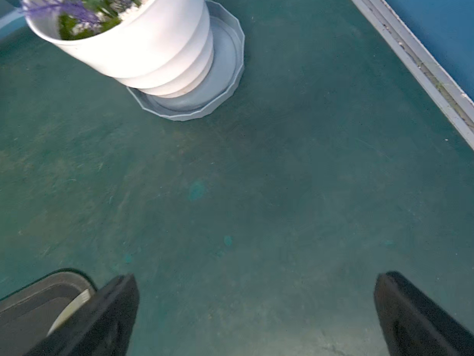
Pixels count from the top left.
### Which way is the white flowerpot seen at 157,35 from the fingertips, left or right, and how far?
Left: 0.068 metres

### What is the depth gap between the gripper fingertips and the white flowerpot seen at 157,35, along the approach direction only?
0.138 metres

